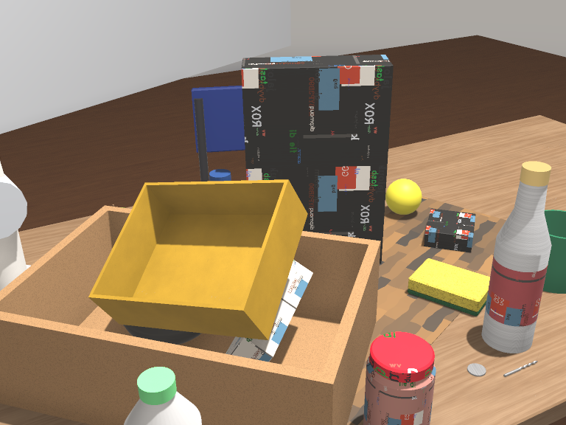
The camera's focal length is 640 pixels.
Query: Checking: how far is the coin @ (476, 370) from my camera right now, in inches?
Result: about 29.3 in
Query: Estimate the camera's range to the spot at pixel (121, 282). Measure in inches.
Result: about 28.2 in
Query: i need the depth for the ball @ (403, 196)
Measure in inches.
Result: about 41.7 in
Query: How far away does the box @ (322, 136) sit from the point where this was shot, in inches?
Result: about 34.0 in
Query: how far away is the bottle @ (519, 265) from the ball @ (403, 196)
Measure in inches.
Result: about 14.1 in
Query: Would the bottle @ (519, 265) be more than 68 in from the camera in this shot?
Result: no
Query: What distance separates the spot at pixel (322, 204) from the camera, in inches?
Result: about 35.8 in
